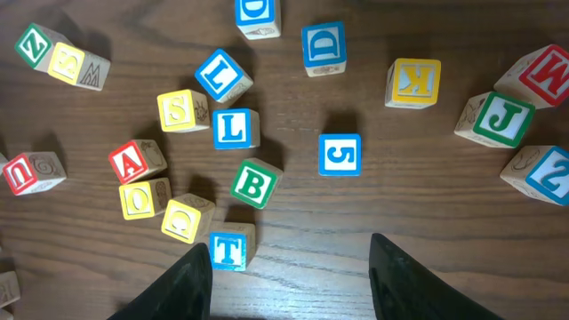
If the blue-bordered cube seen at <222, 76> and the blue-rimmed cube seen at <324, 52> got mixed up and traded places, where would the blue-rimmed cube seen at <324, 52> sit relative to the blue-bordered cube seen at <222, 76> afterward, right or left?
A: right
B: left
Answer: B
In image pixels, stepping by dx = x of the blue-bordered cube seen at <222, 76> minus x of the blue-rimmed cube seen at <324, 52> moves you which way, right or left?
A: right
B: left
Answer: B
